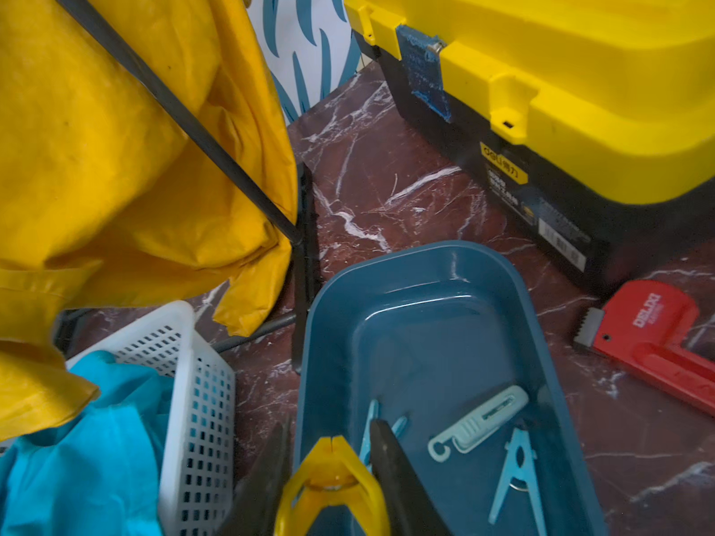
1. how far r the fingers from the blue tray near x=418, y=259
18 centimeters
2. Determine whether the red pipe wrench is positioned to the right of the gripper in the frame.
yes
3. Quick check: fingertips to the red pipe wrench, along the approach axis, how far?
8 centimeters
